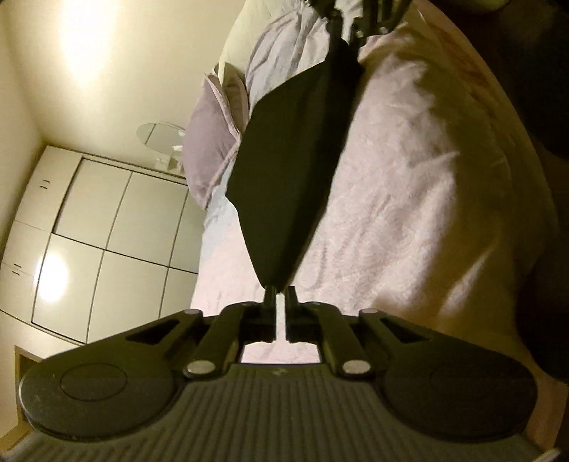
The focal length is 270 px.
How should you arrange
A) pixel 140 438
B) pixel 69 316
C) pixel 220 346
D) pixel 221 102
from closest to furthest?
pixel 140 438, pixel 220 346, pixel 221 102, pixel 69 316

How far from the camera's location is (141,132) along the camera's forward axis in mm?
1509

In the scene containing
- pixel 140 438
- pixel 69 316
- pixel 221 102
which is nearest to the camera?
pixel 140 438

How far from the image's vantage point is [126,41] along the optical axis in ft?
3.062

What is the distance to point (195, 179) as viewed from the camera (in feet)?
4.296

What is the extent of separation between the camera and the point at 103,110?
4.227 feet

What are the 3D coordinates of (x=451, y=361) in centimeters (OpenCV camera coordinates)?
(4.6, 3.5, 5.6)

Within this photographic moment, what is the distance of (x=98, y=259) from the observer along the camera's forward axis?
5.483 ft

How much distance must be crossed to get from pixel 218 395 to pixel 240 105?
1.243 meters

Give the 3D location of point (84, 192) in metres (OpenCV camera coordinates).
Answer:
(-1.600, -0.336, 1.654)

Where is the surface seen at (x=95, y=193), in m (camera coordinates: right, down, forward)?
(-1.504, -0.326, 1.701)

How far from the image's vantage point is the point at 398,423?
4.1 centimetres

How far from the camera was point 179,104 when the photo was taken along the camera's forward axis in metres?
1.378

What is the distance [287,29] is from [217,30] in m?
0.523

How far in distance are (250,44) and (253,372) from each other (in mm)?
1338

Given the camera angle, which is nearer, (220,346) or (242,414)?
(242,414)

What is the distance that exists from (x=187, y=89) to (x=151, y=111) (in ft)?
0.986

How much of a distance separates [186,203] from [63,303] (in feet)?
4.399

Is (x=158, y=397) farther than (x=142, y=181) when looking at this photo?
No

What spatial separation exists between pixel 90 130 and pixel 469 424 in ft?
6.919

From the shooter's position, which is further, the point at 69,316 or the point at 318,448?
the point at 69,316

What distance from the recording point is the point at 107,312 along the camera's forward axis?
64.96 inches

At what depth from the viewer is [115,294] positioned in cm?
170.0
